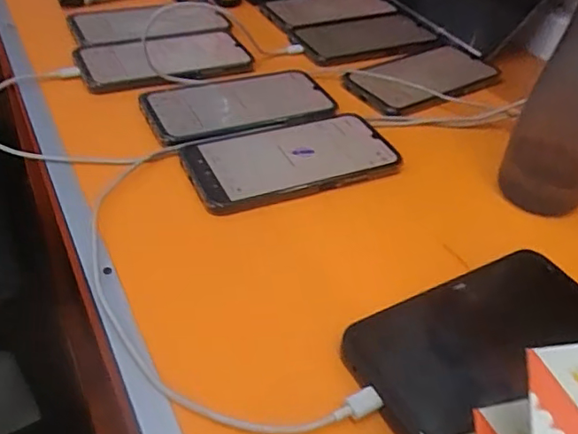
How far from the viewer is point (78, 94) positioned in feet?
1.595

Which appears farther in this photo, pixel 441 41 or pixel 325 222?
pixel 441 41

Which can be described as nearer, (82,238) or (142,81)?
(82,238)

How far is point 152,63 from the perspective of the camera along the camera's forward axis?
497 millimetres

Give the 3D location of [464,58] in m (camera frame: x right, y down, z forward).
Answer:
(0.191, -0.173, 0.608)

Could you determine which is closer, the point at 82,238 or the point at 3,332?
the point at 82,238

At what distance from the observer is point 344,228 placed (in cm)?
43.4

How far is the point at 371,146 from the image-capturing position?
0.452 metres

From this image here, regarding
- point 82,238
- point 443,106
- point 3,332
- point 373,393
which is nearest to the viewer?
point 373,393

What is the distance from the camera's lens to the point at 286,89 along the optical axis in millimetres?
498

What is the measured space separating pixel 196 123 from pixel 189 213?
85 millimetres

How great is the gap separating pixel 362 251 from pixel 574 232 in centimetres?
18.4

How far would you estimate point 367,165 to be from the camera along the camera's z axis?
43.6cm

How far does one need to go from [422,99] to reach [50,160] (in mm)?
346

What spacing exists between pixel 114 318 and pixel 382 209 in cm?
23.8

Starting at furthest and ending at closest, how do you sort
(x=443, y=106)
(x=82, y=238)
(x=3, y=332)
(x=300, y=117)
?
(x=3, y=332)
(x=443, y=106)
(x=300, y=117)
(x=82, y=238)

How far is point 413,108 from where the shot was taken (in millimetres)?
524

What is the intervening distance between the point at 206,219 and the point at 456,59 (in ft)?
1.188

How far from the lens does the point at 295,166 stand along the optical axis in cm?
42.3

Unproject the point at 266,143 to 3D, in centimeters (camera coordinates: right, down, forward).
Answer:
(-1.8, -5.8, 43.0)

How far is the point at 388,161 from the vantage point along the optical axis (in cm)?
43.8

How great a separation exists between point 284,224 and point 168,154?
10.6 centimetres

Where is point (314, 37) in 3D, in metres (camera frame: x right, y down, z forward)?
(0.029, -0.209, 0.634)
